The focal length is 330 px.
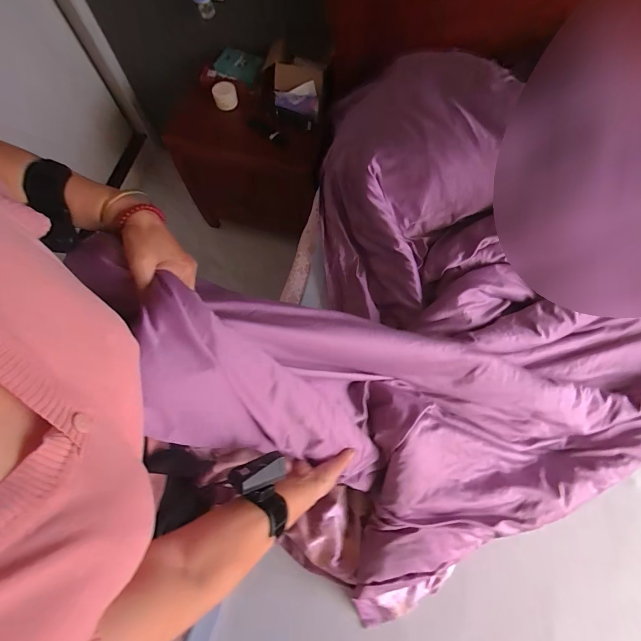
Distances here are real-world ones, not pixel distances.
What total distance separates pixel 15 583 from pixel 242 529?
0.246m

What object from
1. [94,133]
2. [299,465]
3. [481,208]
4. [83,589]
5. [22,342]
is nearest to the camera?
[83,589]

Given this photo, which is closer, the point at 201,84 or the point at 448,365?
the point at 448,365

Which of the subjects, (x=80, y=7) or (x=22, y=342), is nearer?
(x=22, y=342)

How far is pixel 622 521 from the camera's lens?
0.766 meters

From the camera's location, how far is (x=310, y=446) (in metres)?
0.530

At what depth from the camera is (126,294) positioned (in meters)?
0.354

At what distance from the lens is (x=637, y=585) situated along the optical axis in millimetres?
706

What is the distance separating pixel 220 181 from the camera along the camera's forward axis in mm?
1208

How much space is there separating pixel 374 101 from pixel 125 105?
1172 millimetres

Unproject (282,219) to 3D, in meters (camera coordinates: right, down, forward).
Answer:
(-0.145, -0.392, 1.295)

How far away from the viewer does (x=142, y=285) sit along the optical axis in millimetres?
353

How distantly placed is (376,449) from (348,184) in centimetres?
79.1

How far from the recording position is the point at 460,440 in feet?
2.065

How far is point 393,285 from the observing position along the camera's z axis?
0.833 metres

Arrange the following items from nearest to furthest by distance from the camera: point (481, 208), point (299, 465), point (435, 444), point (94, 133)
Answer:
1. point (299, 465)
2. point (435, 444)
3. point (481, 208)
4. point (94, 133)

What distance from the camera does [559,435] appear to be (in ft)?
2.373

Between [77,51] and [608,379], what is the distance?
6.817 feet

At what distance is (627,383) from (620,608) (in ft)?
1.545

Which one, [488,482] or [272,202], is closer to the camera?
[488,482]

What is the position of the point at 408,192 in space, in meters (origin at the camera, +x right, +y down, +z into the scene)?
(0.206, -0.302, 0.788)

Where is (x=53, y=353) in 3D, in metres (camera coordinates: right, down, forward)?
(-0.167, 0.021, 0.209)

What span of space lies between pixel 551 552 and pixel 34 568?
1.040 meters
